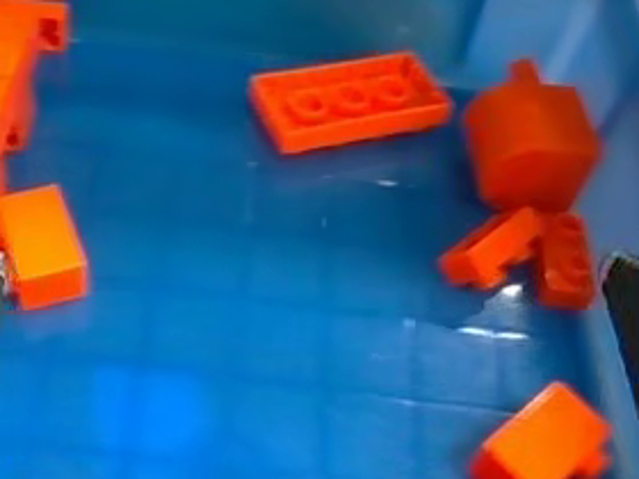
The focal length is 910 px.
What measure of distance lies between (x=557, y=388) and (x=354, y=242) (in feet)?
0.237

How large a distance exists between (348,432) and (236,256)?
6.1 cm

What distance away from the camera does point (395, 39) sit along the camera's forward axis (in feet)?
1.022

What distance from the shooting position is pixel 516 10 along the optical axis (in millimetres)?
307

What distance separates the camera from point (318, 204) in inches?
10.85

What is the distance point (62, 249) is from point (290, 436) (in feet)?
0.250

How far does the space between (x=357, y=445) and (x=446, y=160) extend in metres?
0.110

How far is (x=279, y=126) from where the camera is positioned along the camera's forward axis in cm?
27.9

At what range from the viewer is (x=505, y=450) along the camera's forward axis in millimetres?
216

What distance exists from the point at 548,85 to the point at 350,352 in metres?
0.108

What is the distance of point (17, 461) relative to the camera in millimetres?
206

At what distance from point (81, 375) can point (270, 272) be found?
2.42 inches

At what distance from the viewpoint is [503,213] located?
0.283 m

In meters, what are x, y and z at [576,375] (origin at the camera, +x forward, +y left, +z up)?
(0.250, -0.069, -0.037)

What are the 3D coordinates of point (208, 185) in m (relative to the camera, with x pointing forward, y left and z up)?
(0.272, 0.034, 0.016)

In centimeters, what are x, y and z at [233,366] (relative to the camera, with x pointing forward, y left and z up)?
(23.4, 2.3, -3.3)

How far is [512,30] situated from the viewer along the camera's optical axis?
1.021ft

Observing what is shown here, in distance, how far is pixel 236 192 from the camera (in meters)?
0.273
